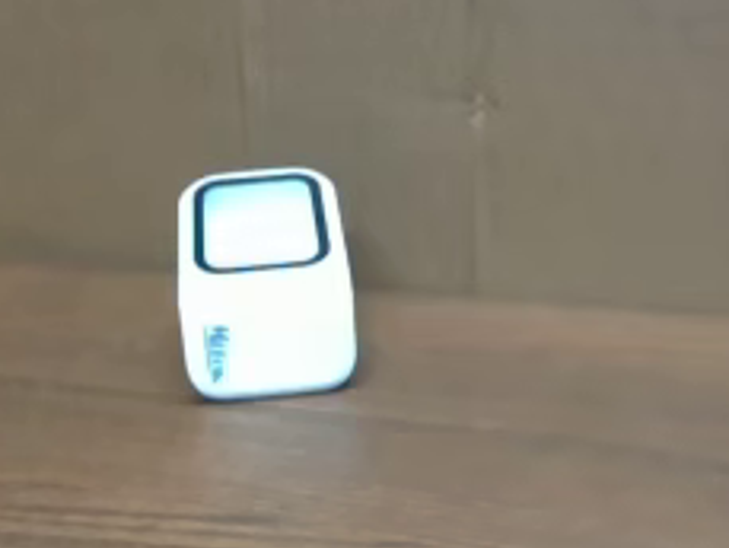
Q: Would you say the point at (x=335, y=84) sits under 100 centimetres away from the camera? True or false?
A: True.
Q: Depth of the point at (x=23, y=202) from the viewer? Answer in a sentence.
A: I'd estimate 75.3 centimetres.
Q: Which is nearest the camera out of the point at (x=49, y=393) and the point at (x=205, y=1)? Answer in a sentence.
A: The point at (x=49, y=393) is closest.
Q: Depth of the point at (x=77, y=55) from the viewer? Answer in a sentence.
A: It's 69.1 centimetres away.
Q: Which one's nearer, the point at (x=103, y=266) or the point at (x=377, y=431)? Answer in a sentence.
A: I'd say the point at (x=377, y=431).
